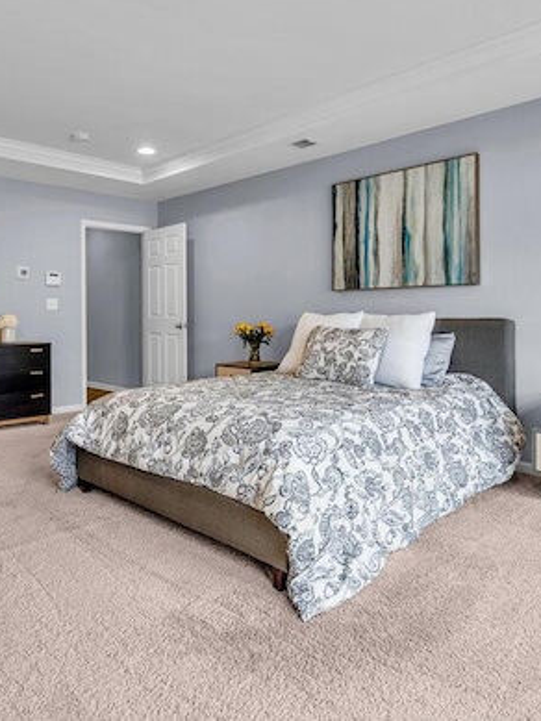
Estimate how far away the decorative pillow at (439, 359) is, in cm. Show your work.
Edge pixels: (445, 332), (431, 385)
True size ≈ 35.1 cm
Apparent size = √((445 - 431)² + (385 - 332)²) = 55 px
Focal length ≈ 580 px
Distance from the camera = focal length · true size / apparent size = 580 · 35.1 / 55 = 370.1 cm
